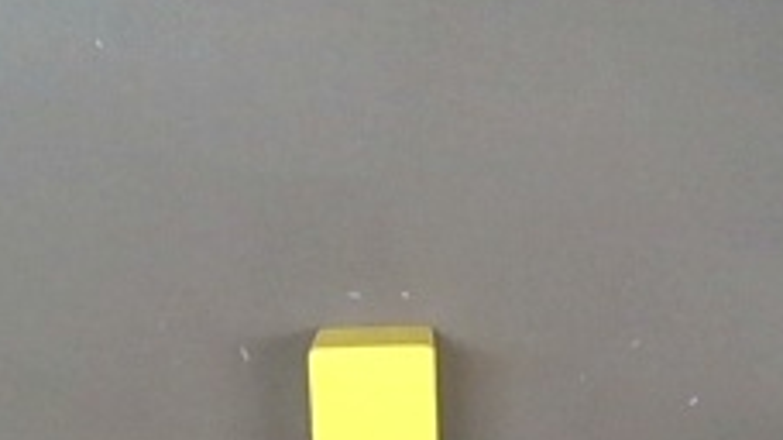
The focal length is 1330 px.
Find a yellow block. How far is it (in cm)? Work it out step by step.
Pixel: (376, 400)
Edges: (307, 398), (441, 398)
Apparent size = 441 - 307 = 134 px
Actual size ≈ 5.2 cm
Depth = focal length · actual size / apparent size = 1330 · 5.2 / 134 = 51.6 cm
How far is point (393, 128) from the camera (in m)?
0.552
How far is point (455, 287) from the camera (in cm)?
56.3
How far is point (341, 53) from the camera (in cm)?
54.7
